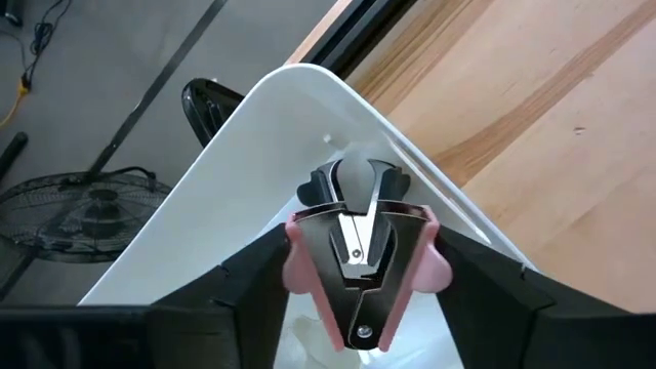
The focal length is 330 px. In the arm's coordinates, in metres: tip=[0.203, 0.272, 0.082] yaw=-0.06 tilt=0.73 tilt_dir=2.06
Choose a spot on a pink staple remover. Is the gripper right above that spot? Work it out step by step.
Pink staple remover: at (358, 251)
Going straight down, the gripper lands at: (361, 245)
Error right in the image ≈ 0.005 m
Error up in the image ≈ -0.003 m
Image right, in the arm's axes = (cos(yaw), sin(yaw)) = (cos(-0.06), sin(-0.06)) = (0.998, -0.060)
Image up, in the arm's axes = (-sin(yaw), cos(yaw)) = (0.060, 0.998)
Move = error right · image right + error up · image up = 0.005 · (0.998, -0.060) + (-0.003) · (0.060, 0.998) = (0.005, -0.003) m
Target = tip + move = (0.203, 0.272) + (0.005, -0.003) = (0.208, 0.269) m
Length of the move = √(0.005² + (-0.003)²) = 0.006 m
Lined up (within 0.02 m)? 0.006 < 0.02, so yes
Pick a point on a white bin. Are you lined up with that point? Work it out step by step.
White bin: at (256, 154)
Going straight down, the gripper lands at: (361, 245)
Error right in the image ≈ -0.053 m
Error up in the image ≈ 0.045 m
Image right, in the arm's axes = (cos(yaw), sin(yaw)) = (cos(-0.06), sin(-0.06)) = (0.998, -0.060)
Image up, in the arm's axes = (-sin(yaw), cos(yaw)) = (0.060, 0.998)
Move = error right · image right + error up · image up = -0.053 · (0.998, -0.060) + 0.045 · (0.060, 0.998) = (-0.050, 0.048) m
Target = tip + move = (0.203, 0.272) + (-0.050, 0.048) = (0.153, 0.320) m
Length of the move = √((-0.050)² + 0.048²) = 0.069 m
Lined up (within 0.02 m)? 0.069 ≥ 0.02, so no
